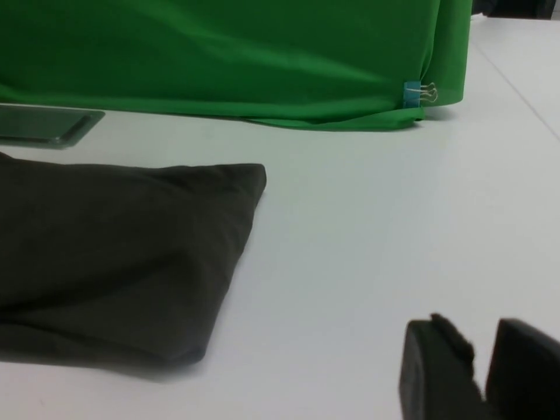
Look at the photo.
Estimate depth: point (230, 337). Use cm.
~34.1 cm

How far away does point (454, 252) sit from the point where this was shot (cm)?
~43.1 cm

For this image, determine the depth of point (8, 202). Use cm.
~41.8 cm

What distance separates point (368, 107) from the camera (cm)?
~69.5 cm

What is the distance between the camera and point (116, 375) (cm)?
~31.2 cm

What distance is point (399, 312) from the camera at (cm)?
~36.8 cm

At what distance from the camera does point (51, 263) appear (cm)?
~35.4 cm

